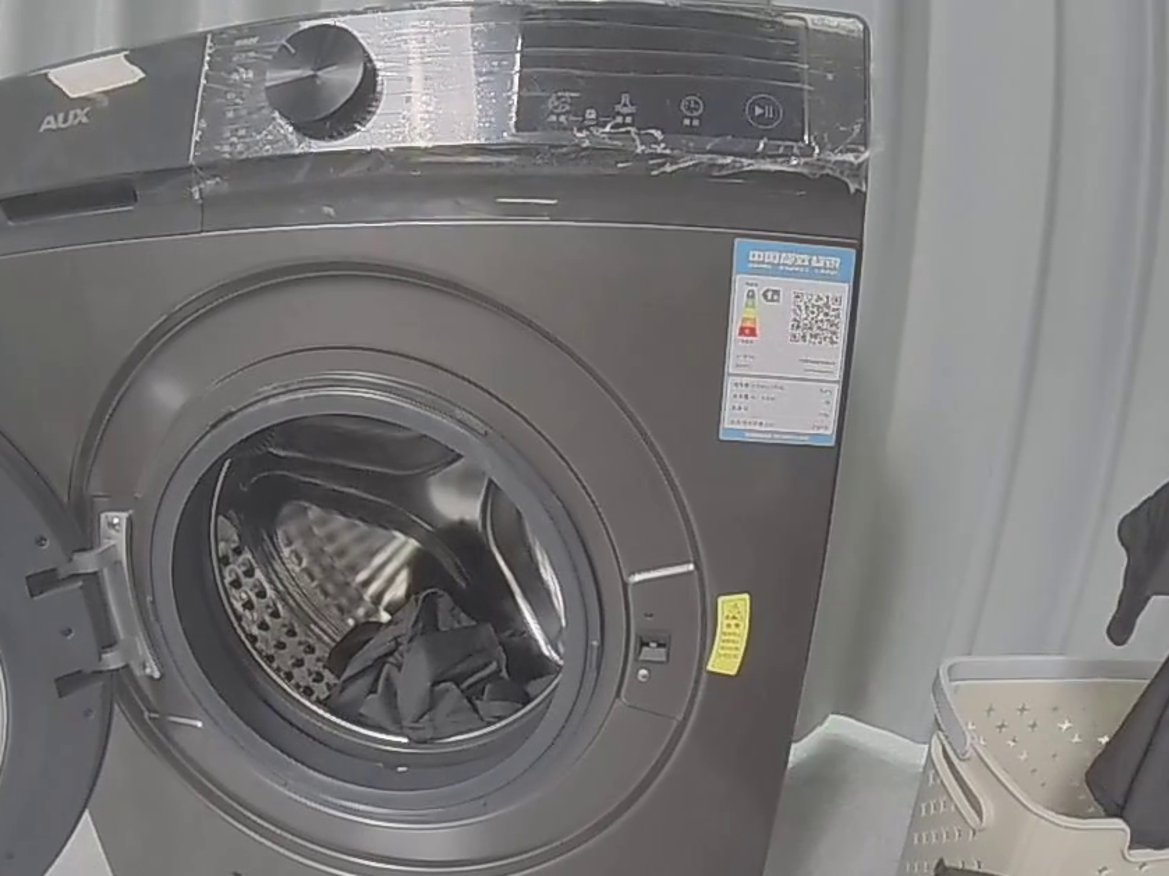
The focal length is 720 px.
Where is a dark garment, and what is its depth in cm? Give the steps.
Position in the image: (429, 674)
Opposite edges: (365, 723), (495, 633)
Size in pixels = sqrt((495 - 365)**2 + (723 - 633)**2) = 158 px
Physical size ~ 14.0 cm
Distance = focal length * physical size / size in pixels = 720 * 14.0 / 158 = 63.8 cm
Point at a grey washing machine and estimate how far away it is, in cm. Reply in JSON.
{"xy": [374, 541], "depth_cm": 75.5}
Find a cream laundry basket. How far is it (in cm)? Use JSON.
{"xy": [1006, 801], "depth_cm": 49.0}
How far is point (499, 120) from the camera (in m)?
0.347
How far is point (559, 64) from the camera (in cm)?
34.1
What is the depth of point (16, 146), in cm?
37.0
